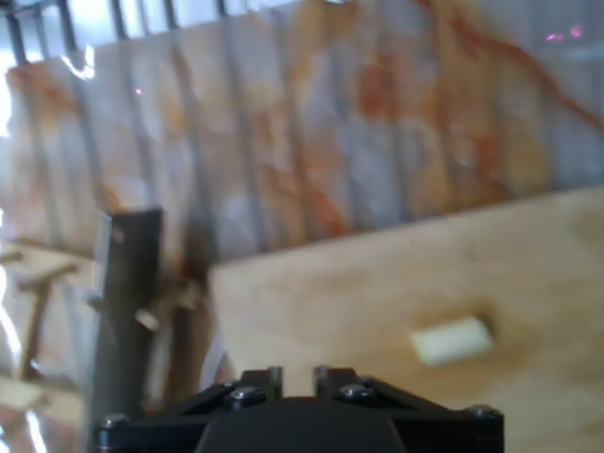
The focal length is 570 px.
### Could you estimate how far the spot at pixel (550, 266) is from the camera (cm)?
44.3 cm.

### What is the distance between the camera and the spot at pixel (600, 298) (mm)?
448 mm.

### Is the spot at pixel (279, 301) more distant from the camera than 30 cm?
Yep.

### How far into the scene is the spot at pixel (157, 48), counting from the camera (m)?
0.440 m.

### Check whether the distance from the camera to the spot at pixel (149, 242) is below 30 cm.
Nope.

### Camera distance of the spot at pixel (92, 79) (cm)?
44.3 cm.

